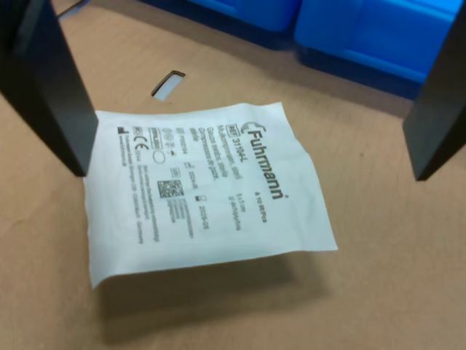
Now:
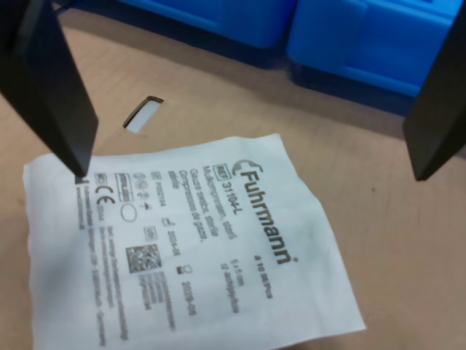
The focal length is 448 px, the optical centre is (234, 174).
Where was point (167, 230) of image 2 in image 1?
[188, 170]
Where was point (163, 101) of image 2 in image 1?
[185, 75]
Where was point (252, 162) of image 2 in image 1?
[257, 123]
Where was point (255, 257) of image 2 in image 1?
[256, 193]
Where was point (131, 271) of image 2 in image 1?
[161, 197]
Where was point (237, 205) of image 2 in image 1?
[244, 155]
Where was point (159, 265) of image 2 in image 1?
[182, 194]
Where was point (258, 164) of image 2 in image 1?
[262, 125]
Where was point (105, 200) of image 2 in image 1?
[141, 147]
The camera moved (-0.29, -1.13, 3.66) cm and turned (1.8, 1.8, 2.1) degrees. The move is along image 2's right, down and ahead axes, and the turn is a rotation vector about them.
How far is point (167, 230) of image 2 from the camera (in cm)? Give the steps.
Same point in image 1: (188, 170)
Lens distortion: small
With the camera's turn undone = (188, 170) rotated by (-1.8, -1.8, -2.1) degrees = (174, 186)
Disparity in y = 186 - 230 = -44 px
Pixels from centre = 186 - 174 = 12 px
Depth = (focal length * move down - pixels from centre * move ahead) / disparity = (448 * (-1.13) - 12 * 3.66) / (-44) = (-506.24 - 43.92) / (-44) = -550.16 / (-44) = 12.5 cm
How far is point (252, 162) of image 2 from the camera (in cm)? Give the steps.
Same point in image 1: (257, 123)
Lens distortion: small
With the camera's turn undone = (257, 123) rotated by (-1.8, -1.8, -2.1) degrees = (241, 137)
Disparity in y = 137 - 162 = -25 px
Pixels from centre = 137 - 174 = -37 px
Depth = (focal length * move down - pixels from centre * move ahead) / disparity = (448 * (-1.13) - (-37) * 3.66) / (-25) = (-506.24 - (-135.42)) / (-25) = -370.82 / (-25) = 14.8 cm
